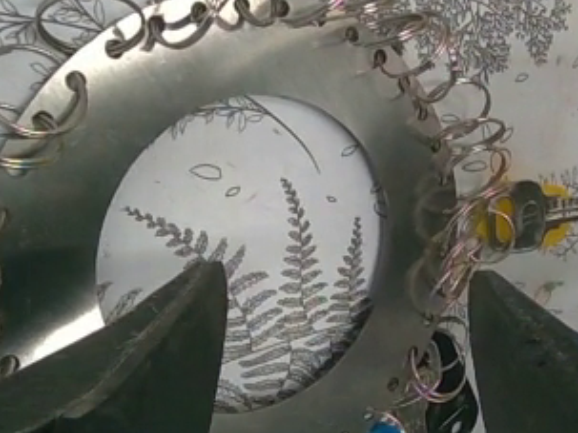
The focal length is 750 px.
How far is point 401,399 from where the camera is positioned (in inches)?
9.38

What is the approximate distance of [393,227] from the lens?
0.733ft

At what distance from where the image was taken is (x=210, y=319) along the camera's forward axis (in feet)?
0.459

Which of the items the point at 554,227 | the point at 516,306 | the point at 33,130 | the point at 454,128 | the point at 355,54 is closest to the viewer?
the point at 516,306

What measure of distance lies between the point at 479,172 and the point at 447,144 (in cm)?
2.1

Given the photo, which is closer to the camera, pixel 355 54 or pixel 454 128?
pixel 355 54

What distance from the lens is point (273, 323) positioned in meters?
0.214

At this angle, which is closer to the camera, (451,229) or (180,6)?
(180,6)

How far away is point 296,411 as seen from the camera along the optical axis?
22.0 cm

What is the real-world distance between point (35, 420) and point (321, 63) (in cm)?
14.2

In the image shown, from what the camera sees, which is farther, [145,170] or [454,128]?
[454,128]

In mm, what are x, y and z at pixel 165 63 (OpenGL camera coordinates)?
(-29, 36, -178)

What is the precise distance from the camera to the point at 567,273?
27.4cm

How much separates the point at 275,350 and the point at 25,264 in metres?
0.075

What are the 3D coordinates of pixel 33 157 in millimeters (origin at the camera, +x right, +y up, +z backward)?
(-56, 13, -170)

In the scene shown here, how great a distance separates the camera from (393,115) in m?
0.215

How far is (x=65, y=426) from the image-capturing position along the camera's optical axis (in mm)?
74

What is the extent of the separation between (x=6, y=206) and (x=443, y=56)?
0.425ft

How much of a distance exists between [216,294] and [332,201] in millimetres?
73

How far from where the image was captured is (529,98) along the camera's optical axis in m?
0.244

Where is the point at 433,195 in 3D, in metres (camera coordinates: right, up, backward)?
(0.045, 0.007, -0.228)

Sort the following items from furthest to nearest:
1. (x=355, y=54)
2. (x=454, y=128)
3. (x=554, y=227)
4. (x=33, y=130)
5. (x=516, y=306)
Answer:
(x=554, y=227), (x=454, y=128), (x=355, y=54), (x=33, y=130), (x=516, y=306)

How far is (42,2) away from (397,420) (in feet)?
0.530
